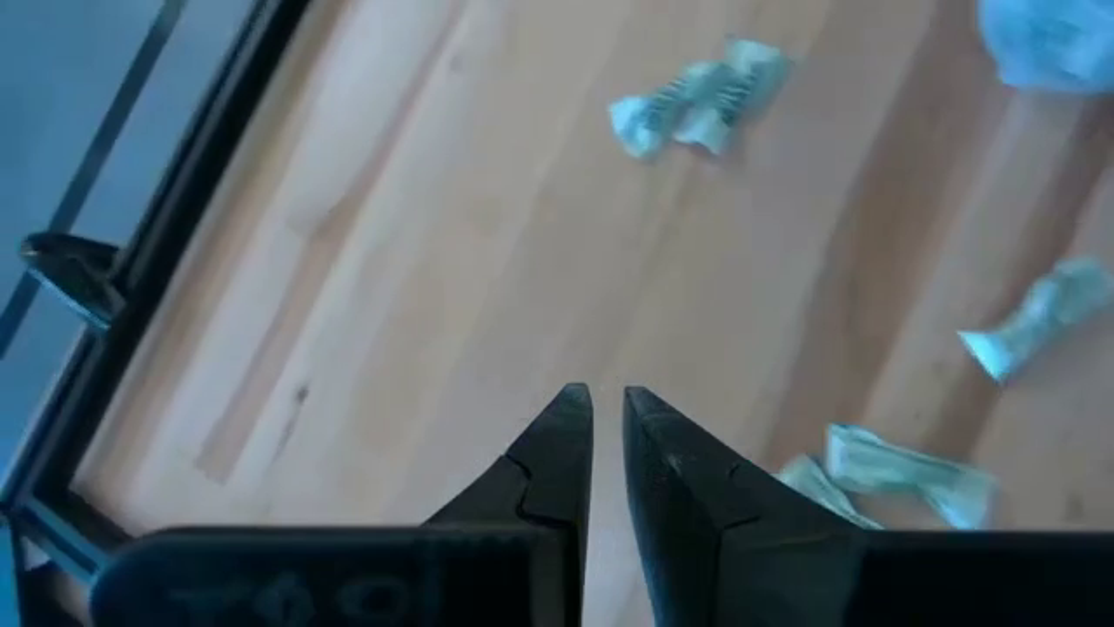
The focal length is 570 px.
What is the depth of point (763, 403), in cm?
24.9
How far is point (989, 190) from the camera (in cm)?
24.1
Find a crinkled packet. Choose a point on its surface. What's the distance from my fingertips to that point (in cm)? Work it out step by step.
Where the fingertips would meet: at (613, 417), depth: about 11.0 cm
Crinkled packet: at (1069, 293), depth: about 22.0 cm
Forward = object depth - fingertip depth = 22.0 - 11.0 = 11.0 cm
Right of the fingertips: about 19.0 cm
Down from the fingertips: about -2.9 cm
Straight-line distance = sqrt(forward^2 + right^2 + down^2) = sqrt(11.0^2 + 19.0^2 + (-2.9)^2) = 22.1 cm
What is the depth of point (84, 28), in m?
1.62
